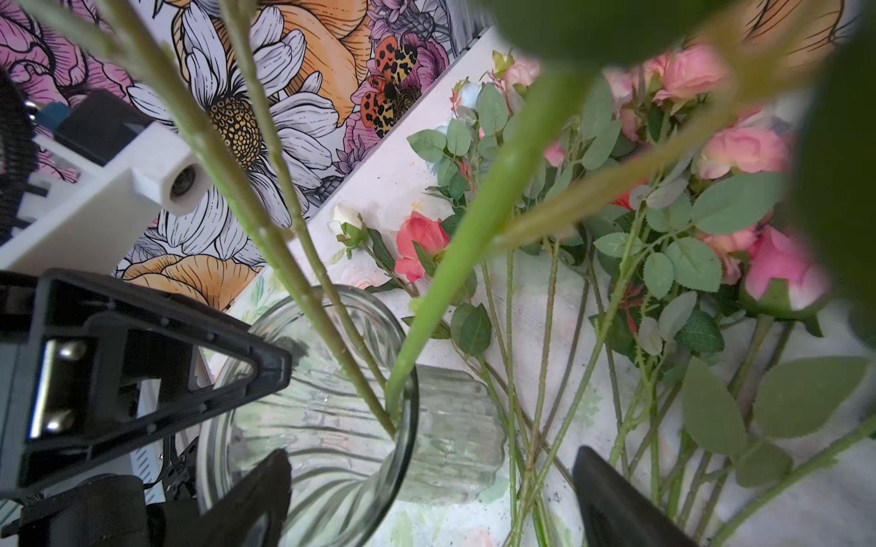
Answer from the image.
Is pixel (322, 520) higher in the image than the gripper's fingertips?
No.
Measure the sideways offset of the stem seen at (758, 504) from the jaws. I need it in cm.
The horizontal offset in the image from the tool tip to the stem seen at (758, 504) is 22.2 cm to the right.
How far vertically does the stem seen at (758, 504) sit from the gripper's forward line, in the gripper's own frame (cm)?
Relative to where the jaws point in the wrist view, the stem seen at (758, 504) is 12.8 cm down.
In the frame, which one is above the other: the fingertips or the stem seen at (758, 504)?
The fingertips appear above the stem seen at (758, 504) in the frame.
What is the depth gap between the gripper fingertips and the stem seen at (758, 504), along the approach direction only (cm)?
For the fingertips to be even with the stem seen at (758, 504), the arm must advance 6.3 cm.
